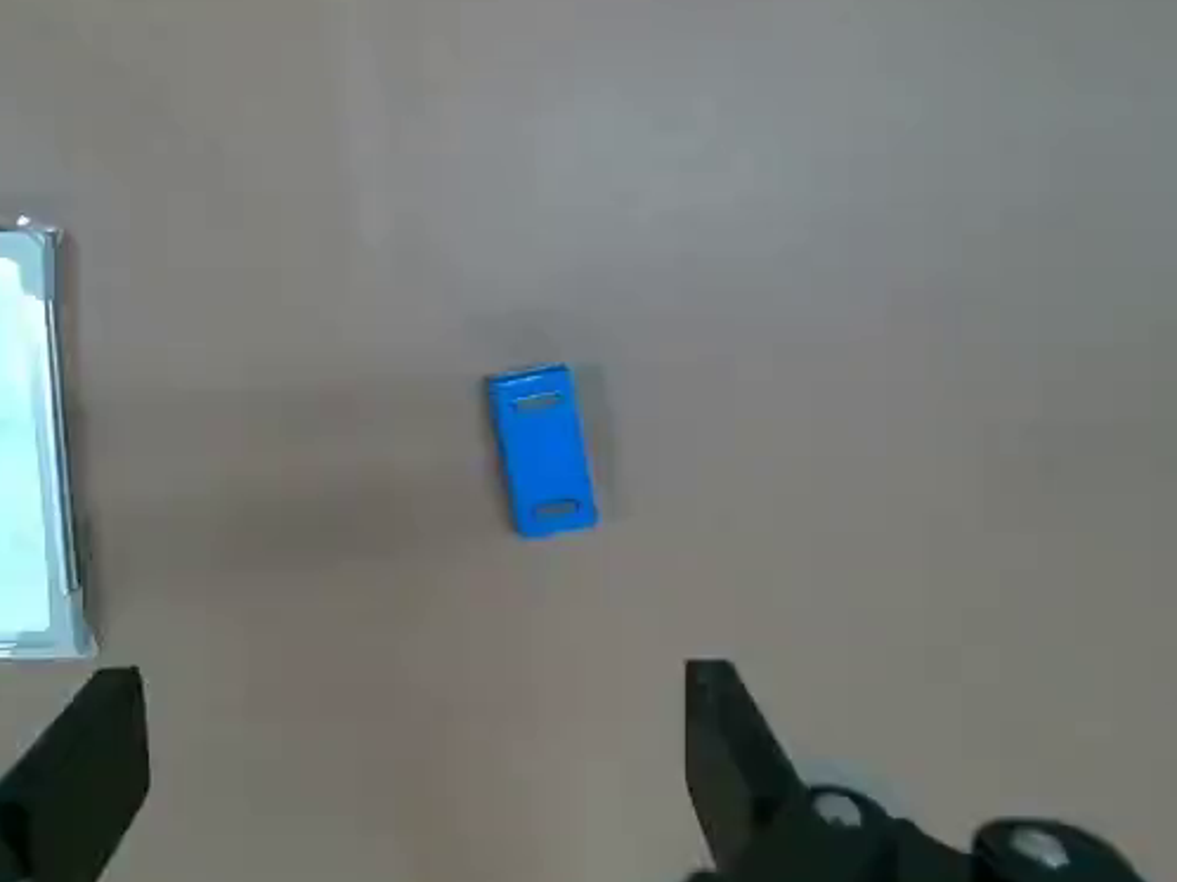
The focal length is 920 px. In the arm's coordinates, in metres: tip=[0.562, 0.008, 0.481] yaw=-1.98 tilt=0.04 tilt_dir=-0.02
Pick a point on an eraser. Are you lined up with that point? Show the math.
Eraser: pixel (542, 455)
Going straight down, the gripper lands at: (473, 371)
Error right in the image ≈ 0.044 m
Error up in the image ≈ -0.052 m
Image right, in the arm's axes = (cos(yaw), sin(yaw)) = (cos(-1.98), sin(-1.98)) = (-0.398, -0.917)
Image up, in the arm's axes = (-sin(yaw), cos(yaw)) = (0.917, -0.398)
Move = error right * image right + error up * image up = 0.044 * (-0.398, -0.917) + (-0.052) * (0.917, -0.398) = (-0.065, -0.020) m
Goal = tip + move = (0.562, 0.008) + (-0.065, -0.020) = (0.497, -0.012) m
Distance to move = sqrt((-0.065)^2 + (-0.020)^2) = 0.068 m
Lined up (within 0.02 m)? 0.068 >= 0.02, so no
